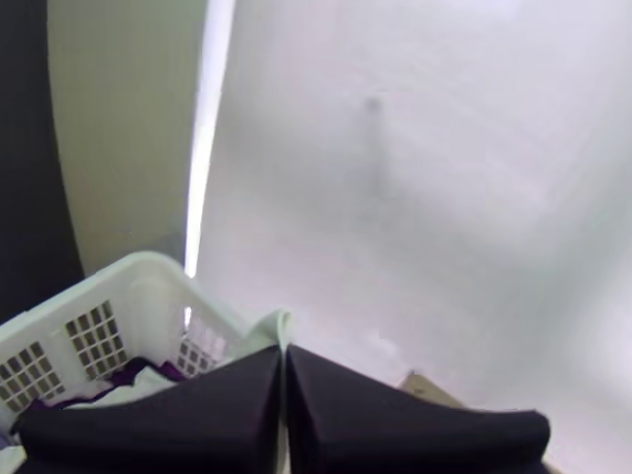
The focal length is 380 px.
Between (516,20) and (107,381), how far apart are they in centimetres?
72.6

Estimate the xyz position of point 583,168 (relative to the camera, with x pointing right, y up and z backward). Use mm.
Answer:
(262, 69, -300)

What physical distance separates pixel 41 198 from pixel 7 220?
12.3 centimetres

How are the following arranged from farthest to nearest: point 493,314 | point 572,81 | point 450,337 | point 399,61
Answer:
point 450,337, point 493,314, point 399,61, point 572,81

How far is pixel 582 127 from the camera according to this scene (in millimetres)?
283

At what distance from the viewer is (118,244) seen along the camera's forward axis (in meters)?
0.85

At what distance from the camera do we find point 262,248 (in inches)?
22.81

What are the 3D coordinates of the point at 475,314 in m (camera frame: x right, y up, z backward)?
(0.202, -0.094, -0.443)

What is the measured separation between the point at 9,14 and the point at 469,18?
0.86m

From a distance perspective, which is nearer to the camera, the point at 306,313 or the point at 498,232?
the point at 498,232

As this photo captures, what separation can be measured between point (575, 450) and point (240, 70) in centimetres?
74.9

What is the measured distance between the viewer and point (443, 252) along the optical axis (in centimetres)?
42.7

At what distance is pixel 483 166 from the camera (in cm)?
35.7

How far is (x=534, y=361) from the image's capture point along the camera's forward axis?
424 millimetres

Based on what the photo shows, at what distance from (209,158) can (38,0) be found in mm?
612

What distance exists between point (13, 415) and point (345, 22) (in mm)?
691

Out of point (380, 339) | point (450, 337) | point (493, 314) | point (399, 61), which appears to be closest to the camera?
point (399, 61)

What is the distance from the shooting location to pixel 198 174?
0.58m

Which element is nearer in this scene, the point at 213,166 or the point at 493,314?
the point at 493,314

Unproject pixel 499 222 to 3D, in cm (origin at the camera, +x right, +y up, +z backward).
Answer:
(19.7, 1.7, -37.4)

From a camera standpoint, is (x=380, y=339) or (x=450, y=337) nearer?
(x=450, y=337)

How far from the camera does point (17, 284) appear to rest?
0.92m

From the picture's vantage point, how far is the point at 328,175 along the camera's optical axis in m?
0.46
